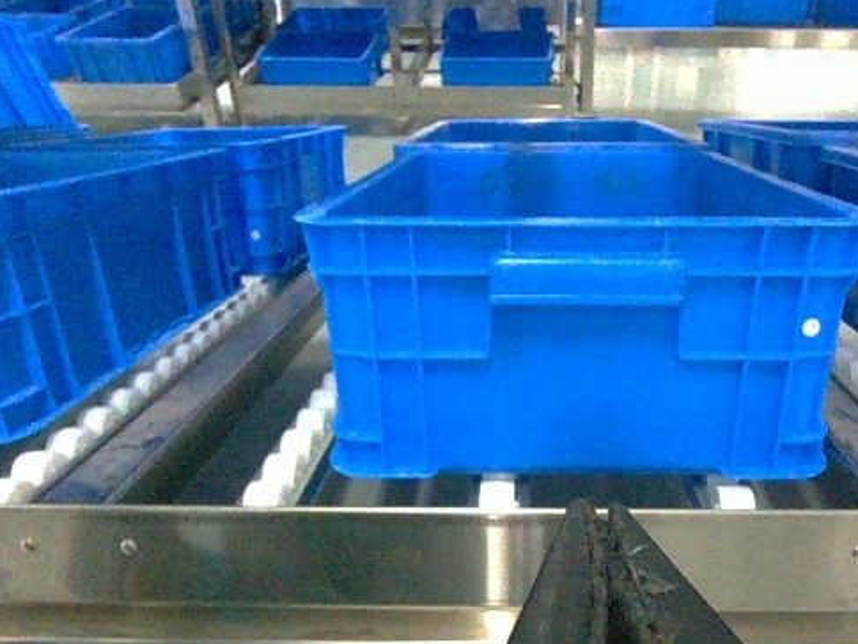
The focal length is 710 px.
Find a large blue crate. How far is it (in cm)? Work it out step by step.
Location: (486, 277)
Edge pixels: (327, 310), (841, 310)
Apparent size = 841 - 327 = 514 px
Actual size ≈ 28.9 cm
Depth = focal length · actual size / apparent size = 710 · 28.9 / 514 = 39.9 cm
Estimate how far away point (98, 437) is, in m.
0.542
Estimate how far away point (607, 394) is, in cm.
41.7
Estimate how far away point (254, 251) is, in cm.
87.7
